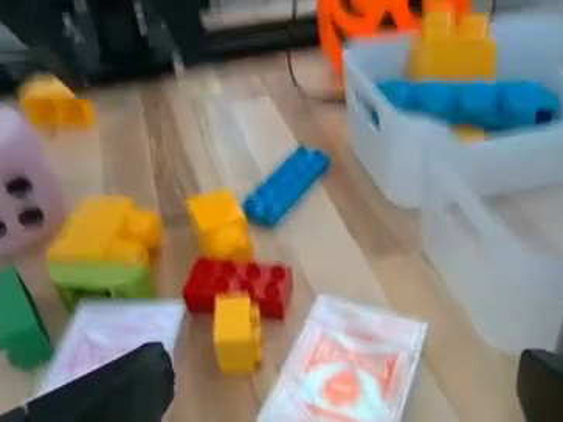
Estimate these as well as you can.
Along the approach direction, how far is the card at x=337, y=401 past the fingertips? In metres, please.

0.120 metres.

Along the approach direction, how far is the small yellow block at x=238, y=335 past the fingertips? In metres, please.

0.146 metres.

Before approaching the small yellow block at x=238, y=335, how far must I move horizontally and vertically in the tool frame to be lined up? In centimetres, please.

4.3 centimetres to the left, 6.6 centimetres down.

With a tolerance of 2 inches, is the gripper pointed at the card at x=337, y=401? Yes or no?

No.

